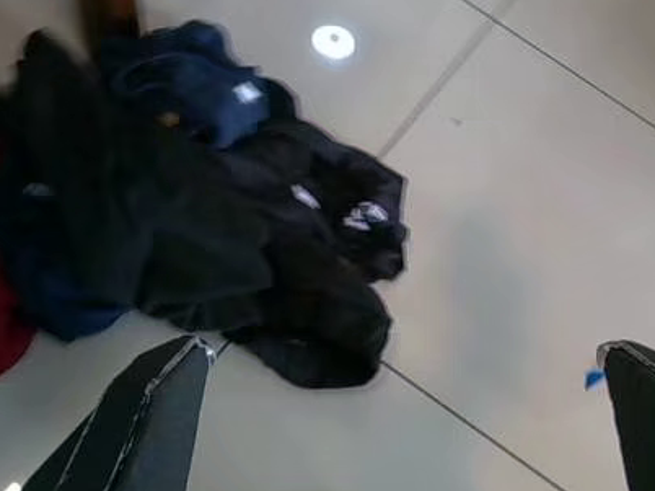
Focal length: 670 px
camera to pixel [176, 364] distance pls
about 9.8 cm
closest to cam between pixel [453, 362] and pixel [646, 211]?
pixel [453, 362]
What depth does the camera see pixel [430, 253] at?
about 89.7 cm
Which has the lower depth value, pixel [303, 253] or pixel [505, 88]?
pixel [303, 253]
